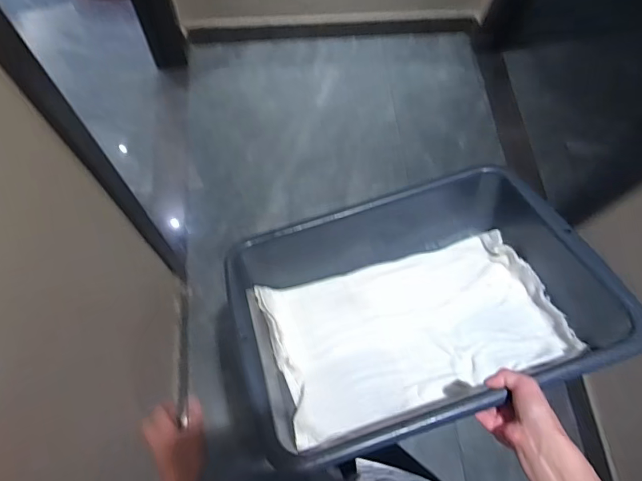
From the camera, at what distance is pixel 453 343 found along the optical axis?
2.403 ft

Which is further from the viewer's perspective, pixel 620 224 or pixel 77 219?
pixel 620 224

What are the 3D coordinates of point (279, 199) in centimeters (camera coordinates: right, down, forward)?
(-14.9, -14.7, 159.0)

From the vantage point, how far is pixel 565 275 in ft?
2.228

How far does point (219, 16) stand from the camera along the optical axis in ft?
5.572

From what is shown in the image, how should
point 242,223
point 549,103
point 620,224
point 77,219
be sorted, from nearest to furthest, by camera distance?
point 77,219
point 620,224
point 242,223
point 549,103

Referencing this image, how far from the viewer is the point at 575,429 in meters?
1.391

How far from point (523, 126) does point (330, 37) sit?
0.852 meters

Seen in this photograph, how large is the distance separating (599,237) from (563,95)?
884 millimetres

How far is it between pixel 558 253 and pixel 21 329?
77.9 centimetres

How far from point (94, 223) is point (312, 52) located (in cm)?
135.0

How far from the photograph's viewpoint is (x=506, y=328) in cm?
73.9

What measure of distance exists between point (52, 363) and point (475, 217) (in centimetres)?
74.7

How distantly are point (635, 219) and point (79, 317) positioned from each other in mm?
1087

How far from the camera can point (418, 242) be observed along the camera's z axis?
85.6 cm

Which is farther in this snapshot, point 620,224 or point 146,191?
point 146,191

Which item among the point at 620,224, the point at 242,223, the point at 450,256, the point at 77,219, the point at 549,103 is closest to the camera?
the point at 77,219

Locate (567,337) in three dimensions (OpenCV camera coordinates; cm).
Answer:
(37.5, 14.8, 69.3)

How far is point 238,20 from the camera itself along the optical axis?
1735 millimetres

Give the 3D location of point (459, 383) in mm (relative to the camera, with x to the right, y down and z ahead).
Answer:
(210, 217, 686)

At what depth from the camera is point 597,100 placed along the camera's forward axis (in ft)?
5.411

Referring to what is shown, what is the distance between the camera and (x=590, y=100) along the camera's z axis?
1.657 m

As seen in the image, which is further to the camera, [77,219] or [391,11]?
[391,11]
